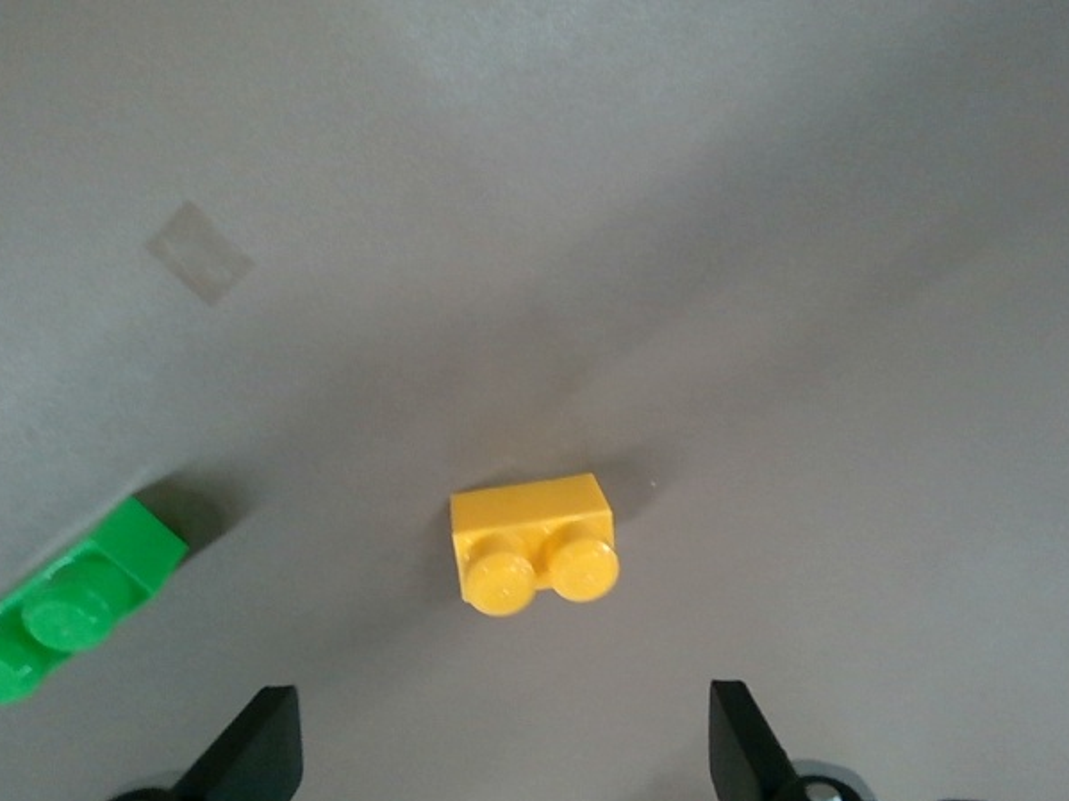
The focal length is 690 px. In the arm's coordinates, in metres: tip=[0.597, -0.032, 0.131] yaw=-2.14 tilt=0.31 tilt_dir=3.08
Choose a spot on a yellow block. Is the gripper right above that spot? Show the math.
Yellow block: pixel (532, 536)
Going straight down, the gripper lands at: (475, 471)
Offset right in the picture ≈ 0.020 m
Offset up in the picture ≈ -0.015 m
Picture right, in the arm's axes = (cos(yaw), sin(yaw)) = (cos(-2.14), sin(-2.14)) = (-0.539, -0.842)
Picture up, in the arm's axes = (-sin(yaw), cos(yaw)) = (0.842, -0.539)
Move = offset right × picture right + offset up × picture up = 0.020 × (-0.539, -0.842) + (-0.015) × (0.842, -0.539) = (-0.023, -0.009) m
Target = tip + move = (0.597, -0.032) + (-0.023, -0.009) = (0.574, -0.041) m
Distance to move = √((-0.023)² + (-0.009)²) = 0.025 m
Lined up (within 0.02 m)? 0.025 ≥ 0.02, so no
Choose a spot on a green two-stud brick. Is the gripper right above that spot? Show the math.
Green two-stud brick: pixel (75, 598)
Going straight down, the gripper lands at: (475, 471)
Offset right in the picture ≈ -0.135 m
Offset up in the picture ≈ -0.010 m
Picture right, in the arm's axes = (cos(yaw), sin(yaw)) = (cos(-2.14), sin(-2.14)) = (-0.539, -0.842)
Picture up, in the arm's axes = (-sin(yaw), cos(yaw)) = (0.842, -0.539)
Move = offset right × picture right + offset up × picture up = -0.135 × (-0.539, -0.842) + (-0.010) × (0.842, -0.539) = (0.064, 0.119) m
Target = tip + move = (0.597, -0.032) + (0.064, 0.119) = (0.661, 0.087) m
Distance to move = √(0.064² + 0.119²) = 0.135 m
Lined up (within 0.02 m)? 0.135 ≥ 0.02, so no
